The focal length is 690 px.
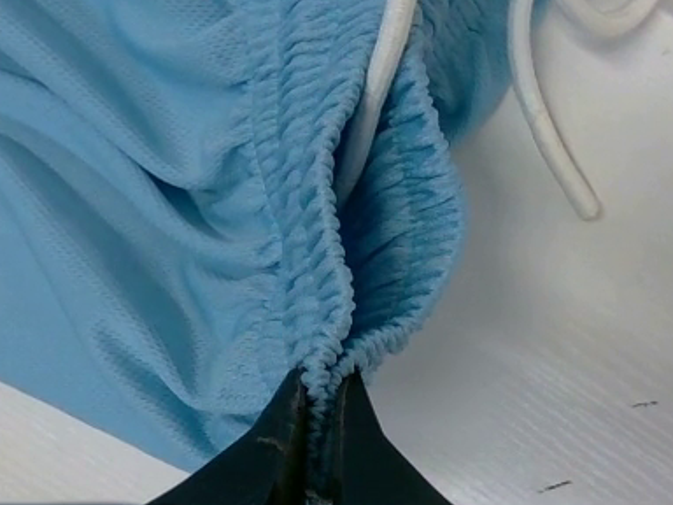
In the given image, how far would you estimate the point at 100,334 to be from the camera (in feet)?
0.65

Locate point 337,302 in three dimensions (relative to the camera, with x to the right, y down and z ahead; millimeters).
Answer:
(0, 10, 142)

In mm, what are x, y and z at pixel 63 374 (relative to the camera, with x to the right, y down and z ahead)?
(-86, 38, 216)

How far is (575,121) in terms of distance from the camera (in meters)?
0.19

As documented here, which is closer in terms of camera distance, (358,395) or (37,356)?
(358,395)

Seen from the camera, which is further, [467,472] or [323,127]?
[467,472]

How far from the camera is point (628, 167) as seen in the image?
0.19m

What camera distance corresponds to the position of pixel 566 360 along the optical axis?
0.20m

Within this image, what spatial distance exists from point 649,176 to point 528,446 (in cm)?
8.6

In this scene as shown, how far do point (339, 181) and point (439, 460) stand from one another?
0.10m

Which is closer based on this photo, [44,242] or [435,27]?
[435,27]

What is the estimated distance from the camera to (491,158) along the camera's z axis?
0.20 m

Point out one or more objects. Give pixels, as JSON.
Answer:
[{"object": "gathered elastic waistband", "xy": [346, 260]}]

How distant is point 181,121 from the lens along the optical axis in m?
0.19

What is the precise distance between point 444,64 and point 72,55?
104 millimetres

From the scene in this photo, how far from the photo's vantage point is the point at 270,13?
0.572 ft

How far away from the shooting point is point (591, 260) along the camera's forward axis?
0.19m

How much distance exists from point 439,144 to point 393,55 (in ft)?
0.07
